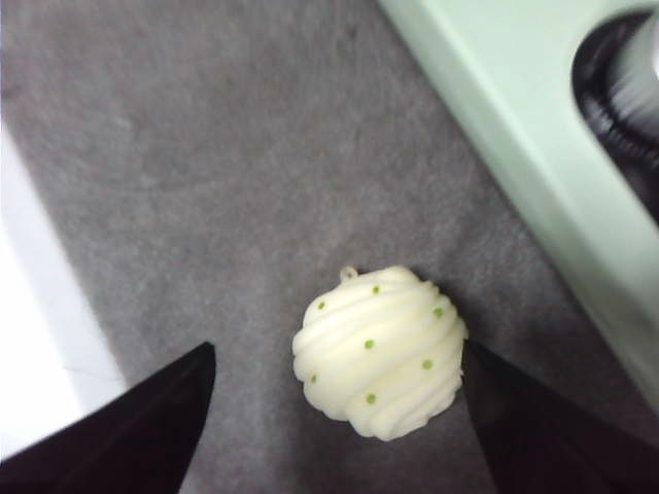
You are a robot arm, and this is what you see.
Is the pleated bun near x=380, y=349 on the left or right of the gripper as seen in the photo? right
